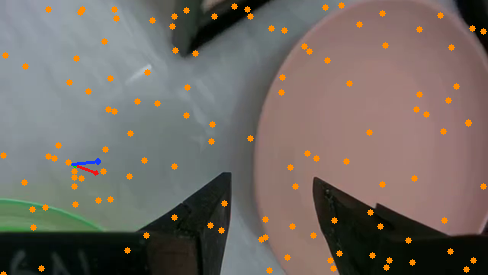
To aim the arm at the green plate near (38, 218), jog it 0.113 metres to the left and 0.024 metres down.
